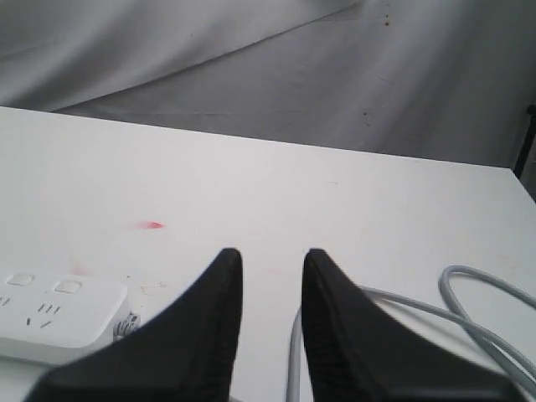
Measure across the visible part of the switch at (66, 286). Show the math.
True size ≈ 1.9 cm
Endpoints: (56, 286), (80, 286)
Size in pixels = 80 - 56 = 24 px
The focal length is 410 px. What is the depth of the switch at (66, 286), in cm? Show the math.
Distance = focal length * true size / size in pixels = 410 * 1.9 / 24 = 32.5 cm
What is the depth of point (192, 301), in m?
0.09
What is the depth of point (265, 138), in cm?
127.4
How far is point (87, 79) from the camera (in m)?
1.25
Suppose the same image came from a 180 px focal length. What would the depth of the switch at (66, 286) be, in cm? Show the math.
Distance = focal length * true size / size in pixels = 180 * 1.9 / 24 = 14.2 cm
